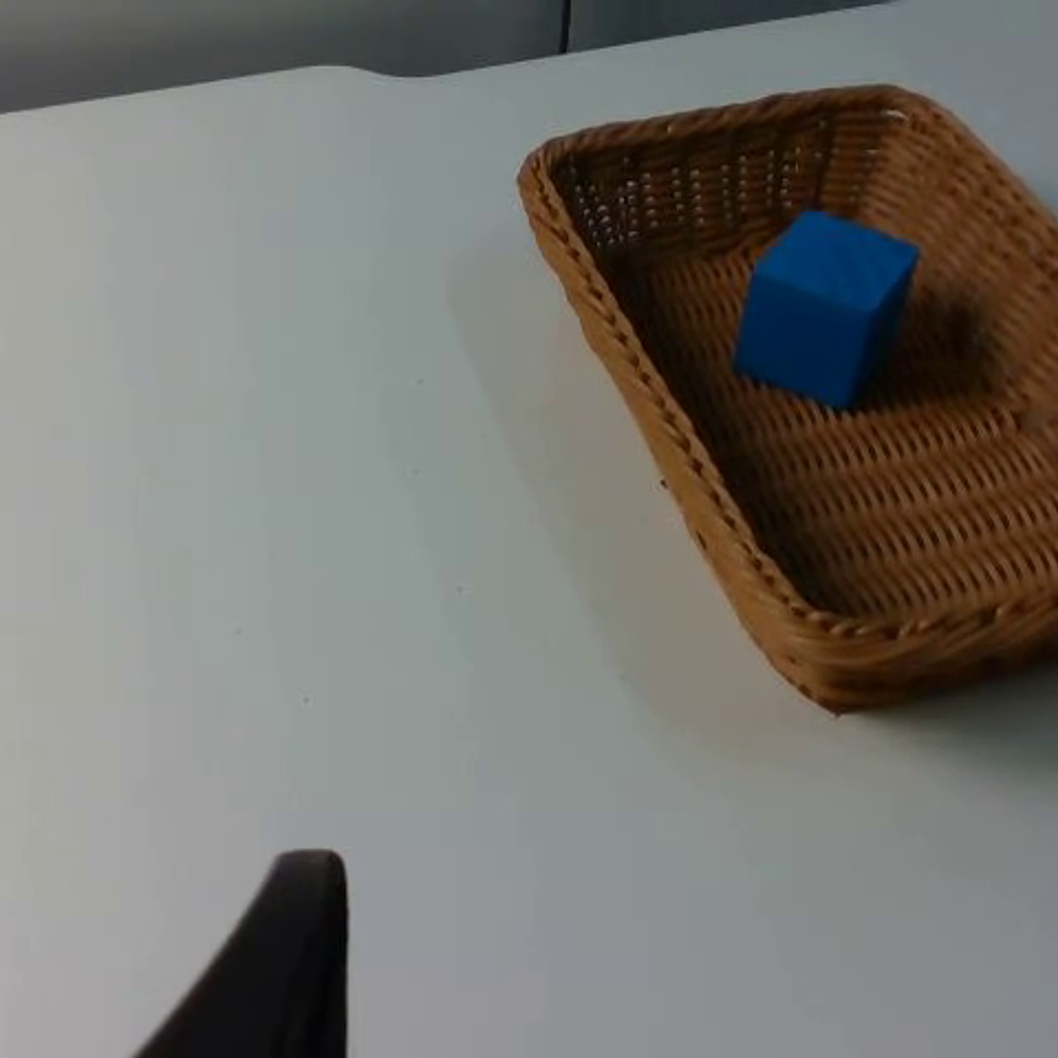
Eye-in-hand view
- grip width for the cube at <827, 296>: 0.060 metres.
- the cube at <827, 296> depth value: 0.529 metres.
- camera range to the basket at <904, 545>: 0.514 metres.
